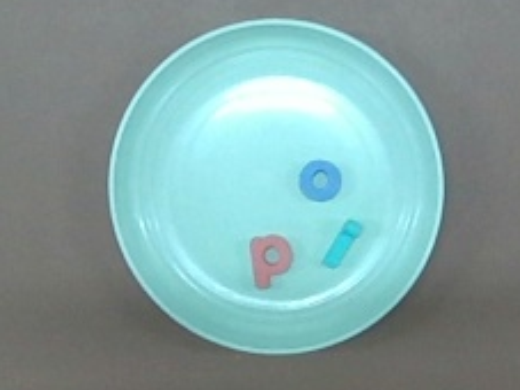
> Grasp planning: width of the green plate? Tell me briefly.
Side to side, the width of the green plate is about 19.6 centimetres.
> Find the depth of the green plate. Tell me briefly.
Seen from the camera, the green plate lies at a depth of 53.8 centimetres.
